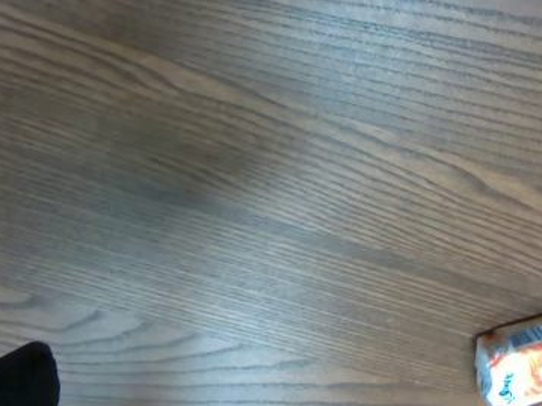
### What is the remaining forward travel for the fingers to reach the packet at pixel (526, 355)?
17.4 centimeters

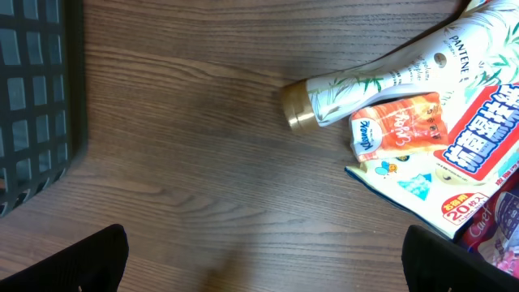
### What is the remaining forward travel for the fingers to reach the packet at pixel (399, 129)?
14.6 centimeters

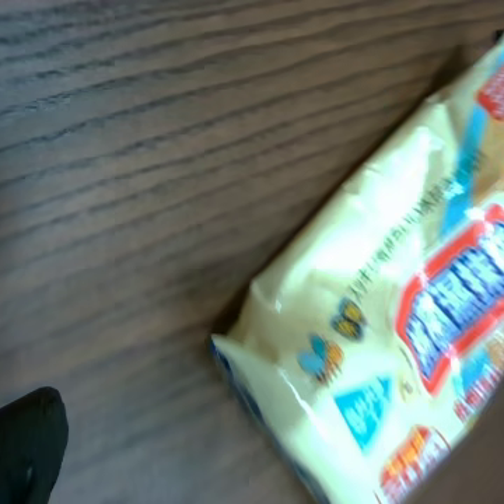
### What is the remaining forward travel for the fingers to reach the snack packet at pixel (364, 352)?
6.5 centimeters

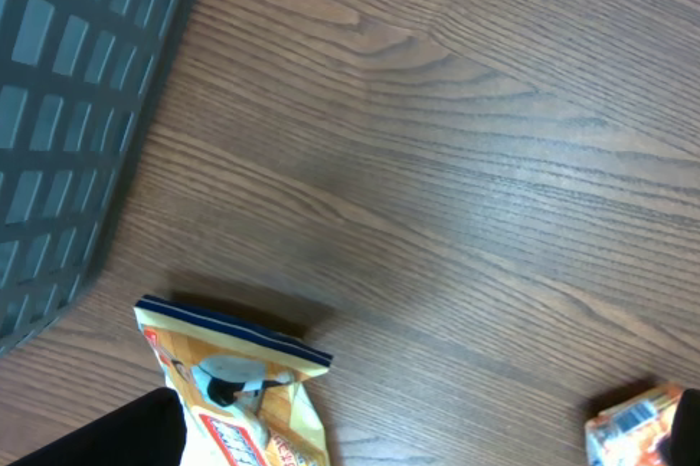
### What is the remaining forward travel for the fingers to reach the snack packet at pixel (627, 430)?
17.1 centimeters

